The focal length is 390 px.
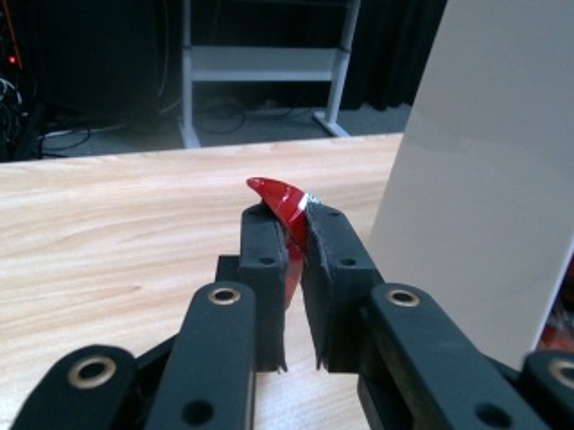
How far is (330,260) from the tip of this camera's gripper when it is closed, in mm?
34

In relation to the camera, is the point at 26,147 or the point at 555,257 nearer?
the point at 555,257

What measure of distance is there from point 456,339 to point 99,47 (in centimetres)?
158.3

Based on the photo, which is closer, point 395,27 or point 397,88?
point 395,27

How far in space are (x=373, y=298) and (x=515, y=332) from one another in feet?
0.362

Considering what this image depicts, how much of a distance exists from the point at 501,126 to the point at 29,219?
0.300 metres

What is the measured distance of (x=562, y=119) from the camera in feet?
0.433

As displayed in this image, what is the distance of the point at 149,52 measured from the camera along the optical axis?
132.1cm

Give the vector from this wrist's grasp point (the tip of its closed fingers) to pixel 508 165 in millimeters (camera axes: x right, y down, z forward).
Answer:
(83, -26, 38)

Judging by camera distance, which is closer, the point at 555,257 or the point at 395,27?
the point at 555,257

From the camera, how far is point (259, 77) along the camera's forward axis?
1710mm

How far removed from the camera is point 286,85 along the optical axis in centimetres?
208.4

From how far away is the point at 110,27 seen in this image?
4.235 feet

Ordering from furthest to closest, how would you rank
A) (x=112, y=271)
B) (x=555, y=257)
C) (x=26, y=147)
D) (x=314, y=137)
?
(x=314, y=137)
(x=26, y=147)
(x=112, y=271)
(x=555, y=257)

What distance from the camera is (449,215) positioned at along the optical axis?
182 mm

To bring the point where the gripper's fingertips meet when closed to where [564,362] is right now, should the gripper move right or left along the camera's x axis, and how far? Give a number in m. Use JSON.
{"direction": "right", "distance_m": 0.042}

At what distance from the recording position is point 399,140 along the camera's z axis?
474mm

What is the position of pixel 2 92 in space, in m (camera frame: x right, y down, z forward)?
(-0.989, -0.429, 1.261)

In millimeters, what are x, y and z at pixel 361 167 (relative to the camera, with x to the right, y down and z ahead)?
(75, -49, 409)

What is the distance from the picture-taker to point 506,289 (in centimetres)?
15.7

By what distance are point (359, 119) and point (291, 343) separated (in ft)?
6.814

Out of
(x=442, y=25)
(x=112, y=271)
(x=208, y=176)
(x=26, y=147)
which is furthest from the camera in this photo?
(x=26, y=147)

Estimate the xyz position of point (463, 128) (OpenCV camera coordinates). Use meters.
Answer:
(0.073, -0.036, 0.170)

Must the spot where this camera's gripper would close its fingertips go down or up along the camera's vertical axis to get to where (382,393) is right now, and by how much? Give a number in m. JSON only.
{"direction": "down", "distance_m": 0.025}

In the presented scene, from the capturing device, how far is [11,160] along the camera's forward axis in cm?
122.3

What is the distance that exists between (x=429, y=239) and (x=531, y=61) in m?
0.087

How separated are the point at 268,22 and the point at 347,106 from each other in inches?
25.78
